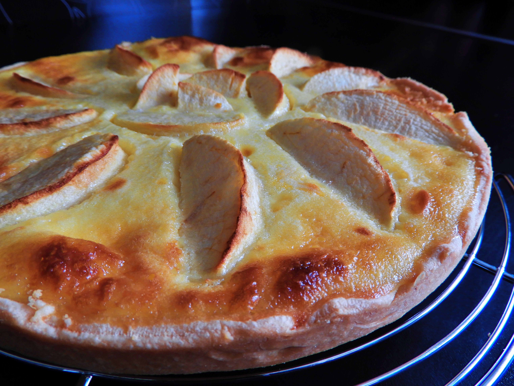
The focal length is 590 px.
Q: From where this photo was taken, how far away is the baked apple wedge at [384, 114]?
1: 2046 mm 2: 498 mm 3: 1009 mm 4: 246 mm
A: 4
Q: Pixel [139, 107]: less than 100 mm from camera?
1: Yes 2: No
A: 2
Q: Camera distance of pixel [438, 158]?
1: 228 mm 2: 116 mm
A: 1
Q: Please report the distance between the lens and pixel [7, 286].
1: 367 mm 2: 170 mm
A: 2
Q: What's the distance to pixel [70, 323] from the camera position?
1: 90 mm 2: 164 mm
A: 2
